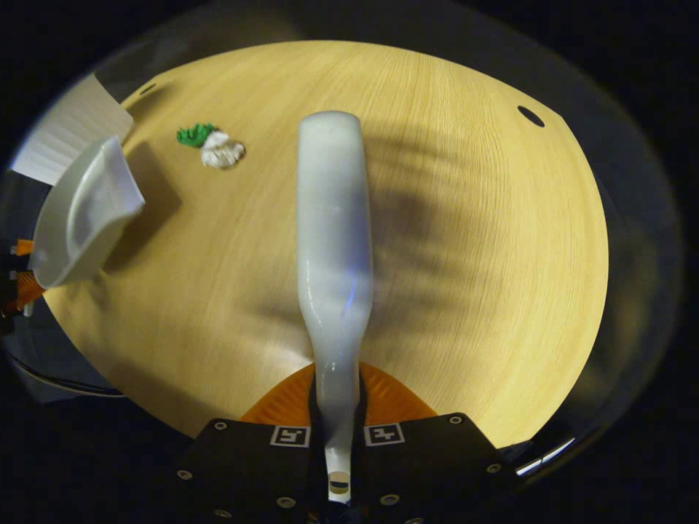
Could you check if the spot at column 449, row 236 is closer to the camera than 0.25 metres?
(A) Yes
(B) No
(A)
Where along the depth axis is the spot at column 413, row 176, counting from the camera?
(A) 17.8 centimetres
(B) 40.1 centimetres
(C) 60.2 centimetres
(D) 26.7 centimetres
(A)
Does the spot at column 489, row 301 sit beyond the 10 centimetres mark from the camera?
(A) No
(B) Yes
(B)
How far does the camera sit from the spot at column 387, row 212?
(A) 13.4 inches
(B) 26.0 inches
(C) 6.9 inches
(C)
